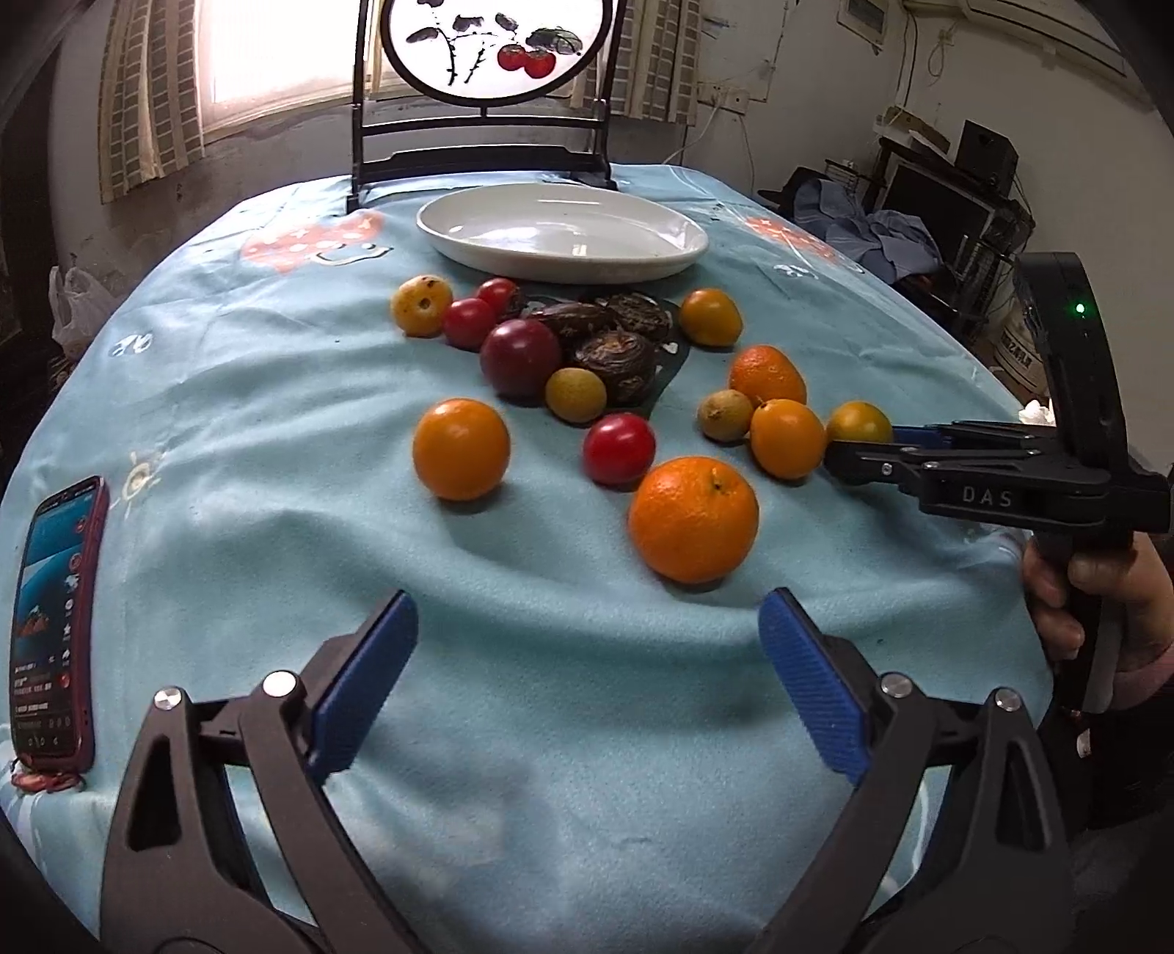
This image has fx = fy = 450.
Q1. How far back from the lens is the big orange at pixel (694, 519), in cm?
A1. 13.9 cm

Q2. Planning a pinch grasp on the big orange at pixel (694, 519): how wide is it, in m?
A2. 0.044 m

